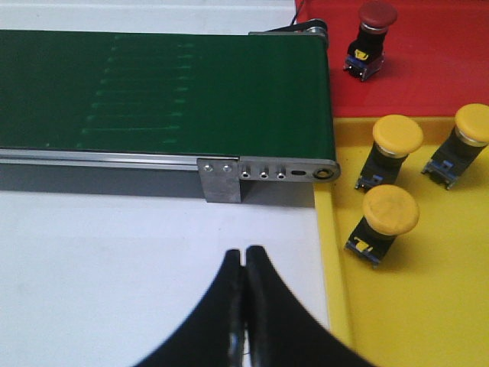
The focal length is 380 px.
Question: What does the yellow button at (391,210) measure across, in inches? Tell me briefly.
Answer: About 1.4 inches across.

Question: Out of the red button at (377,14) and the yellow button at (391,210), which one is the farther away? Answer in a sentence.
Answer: The red button is the farther one.

